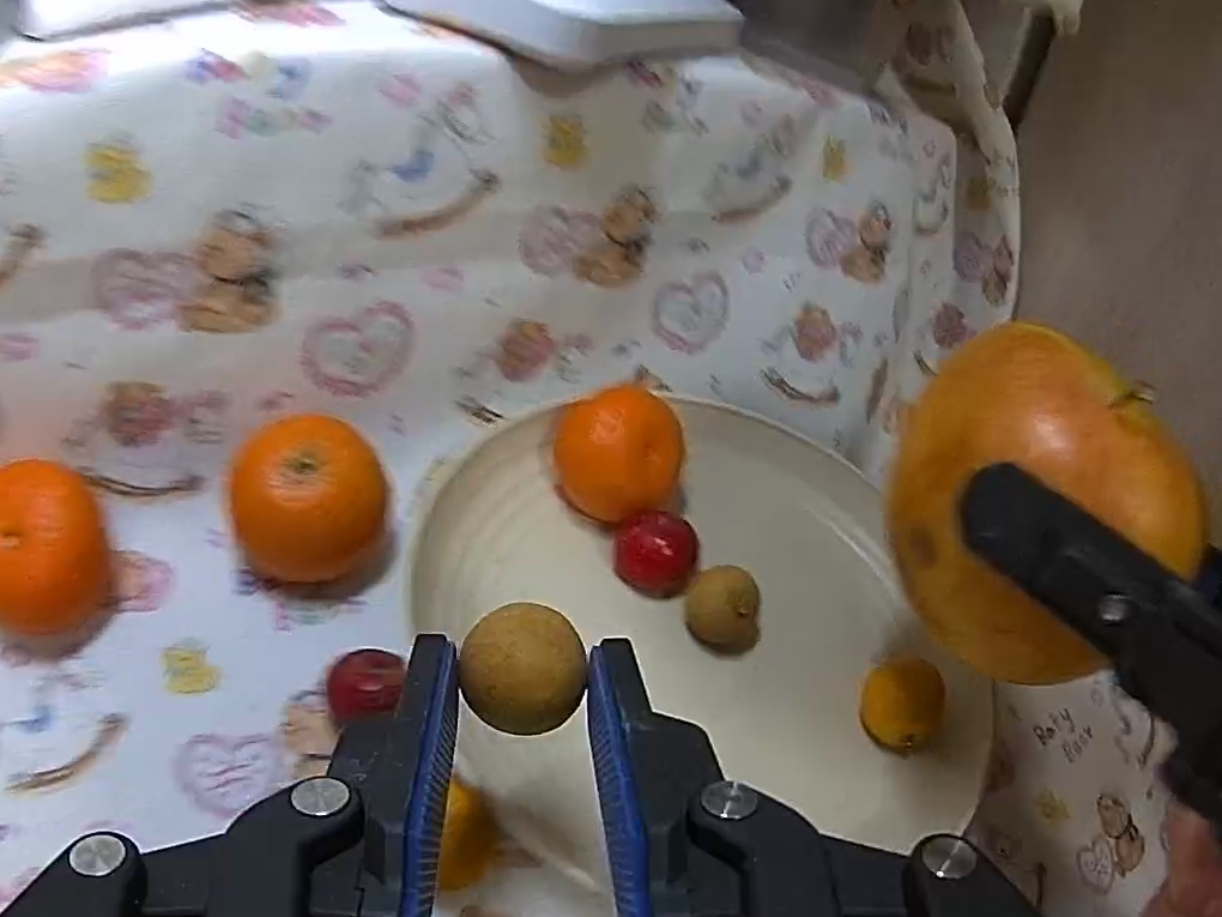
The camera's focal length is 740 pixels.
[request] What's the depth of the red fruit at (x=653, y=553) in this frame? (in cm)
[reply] 22.7 centimetres.
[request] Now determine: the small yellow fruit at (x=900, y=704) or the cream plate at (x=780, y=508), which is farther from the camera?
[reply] The cream plate.
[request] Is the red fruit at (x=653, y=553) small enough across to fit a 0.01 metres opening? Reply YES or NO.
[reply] NO.
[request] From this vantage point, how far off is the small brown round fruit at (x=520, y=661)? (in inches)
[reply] 4.5 inches.
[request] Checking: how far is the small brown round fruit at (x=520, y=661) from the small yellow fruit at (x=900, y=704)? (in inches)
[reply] 5.8 inches.
